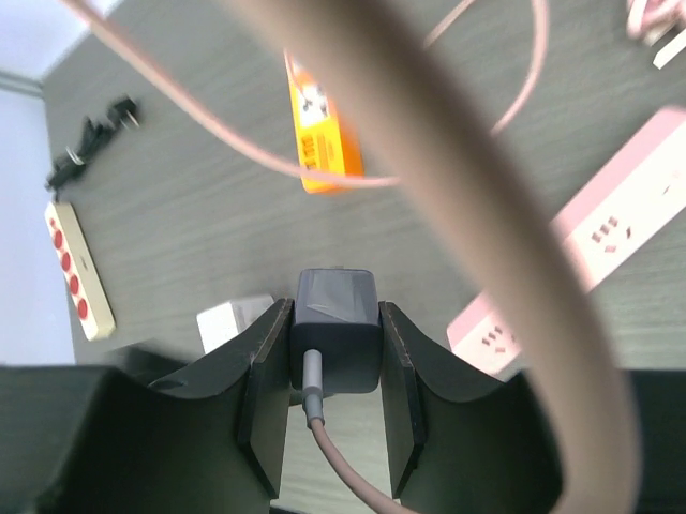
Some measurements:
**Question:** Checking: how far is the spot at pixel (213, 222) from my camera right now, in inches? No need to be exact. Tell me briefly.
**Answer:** The distance between the lens and the spot at pixel (213, 222) is 20 inches.

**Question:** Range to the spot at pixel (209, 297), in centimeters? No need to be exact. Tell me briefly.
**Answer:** Relative to the camera, the spot at pixel (209, 297) sits at a depth of 52 centimeters.

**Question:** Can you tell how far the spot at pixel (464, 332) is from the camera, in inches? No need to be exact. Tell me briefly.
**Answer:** In this image, the depth of the spot at pixel (464, 332) is roughly 12 inches.

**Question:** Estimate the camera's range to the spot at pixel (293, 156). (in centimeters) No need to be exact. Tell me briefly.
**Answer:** In this image, the depth of the spot at pixel (293, 156) is roughly 44 centimeters.

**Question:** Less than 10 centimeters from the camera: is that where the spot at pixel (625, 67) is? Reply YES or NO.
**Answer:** NO.

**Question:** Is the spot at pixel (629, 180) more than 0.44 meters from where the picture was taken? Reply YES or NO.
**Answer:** NO.

